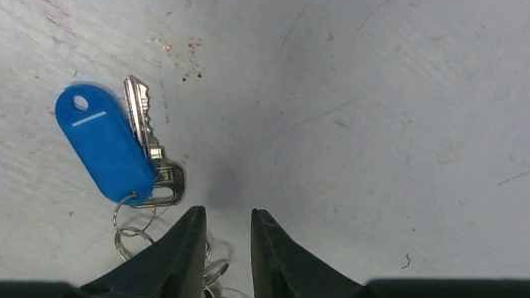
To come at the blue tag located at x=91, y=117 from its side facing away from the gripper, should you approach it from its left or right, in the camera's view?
Left
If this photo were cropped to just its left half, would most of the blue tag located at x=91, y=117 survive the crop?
Yes
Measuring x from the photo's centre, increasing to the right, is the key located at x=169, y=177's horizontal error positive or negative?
Negative
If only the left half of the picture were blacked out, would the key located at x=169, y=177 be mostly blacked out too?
Yes
